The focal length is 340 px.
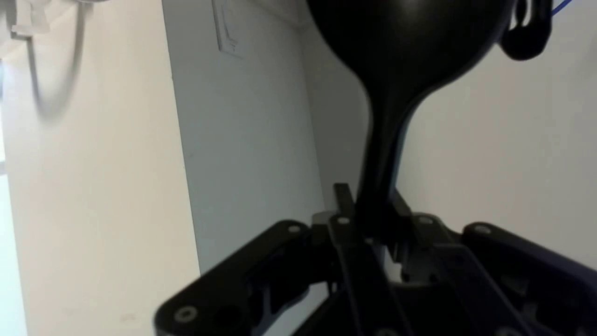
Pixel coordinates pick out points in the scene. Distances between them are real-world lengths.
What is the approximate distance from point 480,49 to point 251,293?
0.11 m

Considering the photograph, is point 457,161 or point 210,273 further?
point 457,161

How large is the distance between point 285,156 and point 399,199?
0.66 metres

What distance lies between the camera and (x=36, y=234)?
0.75 metres

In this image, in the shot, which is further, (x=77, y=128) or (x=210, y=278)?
(x=77, y=128)

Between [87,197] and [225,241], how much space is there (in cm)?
28.8

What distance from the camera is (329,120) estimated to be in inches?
36.05

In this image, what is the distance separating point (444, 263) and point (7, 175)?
989 mm

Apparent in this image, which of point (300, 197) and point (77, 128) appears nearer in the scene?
point (77, 128)

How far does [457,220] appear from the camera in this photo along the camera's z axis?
76.4cm

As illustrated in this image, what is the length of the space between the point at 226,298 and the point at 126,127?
580 millimetres

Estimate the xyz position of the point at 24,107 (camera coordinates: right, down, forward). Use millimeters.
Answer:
(-583, -131, 725)

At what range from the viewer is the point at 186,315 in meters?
0.08

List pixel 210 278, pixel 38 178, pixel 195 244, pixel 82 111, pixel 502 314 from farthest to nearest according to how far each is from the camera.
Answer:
pixel 38 178 > pixel 82 111 > pixel 195 244 > pixel 210 278 > pixel 502 314

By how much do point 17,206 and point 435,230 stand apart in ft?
3.11

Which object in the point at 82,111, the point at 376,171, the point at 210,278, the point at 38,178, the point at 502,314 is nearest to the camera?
the point at 502,314

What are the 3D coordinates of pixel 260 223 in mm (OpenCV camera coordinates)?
(-81, 109, 685)

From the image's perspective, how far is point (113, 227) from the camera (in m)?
0.62

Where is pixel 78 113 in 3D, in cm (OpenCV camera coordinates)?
(-41.6, -10.5, 64.2)

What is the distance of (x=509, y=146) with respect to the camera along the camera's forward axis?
0.70 m

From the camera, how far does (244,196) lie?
2.138 feet

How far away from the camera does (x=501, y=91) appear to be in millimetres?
700

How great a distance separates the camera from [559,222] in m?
0.67
